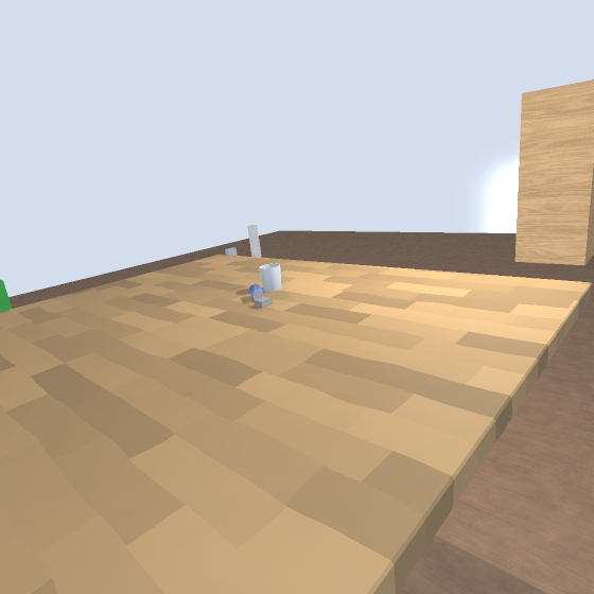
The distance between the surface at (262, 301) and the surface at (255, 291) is 0.047 m.
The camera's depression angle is 16 degrees.
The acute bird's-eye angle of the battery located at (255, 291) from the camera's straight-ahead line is 11 degrees.
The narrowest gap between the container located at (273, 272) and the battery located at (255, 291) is 0.021 m.
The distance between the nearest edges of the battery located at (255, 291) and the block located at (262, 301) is 0.011 m.
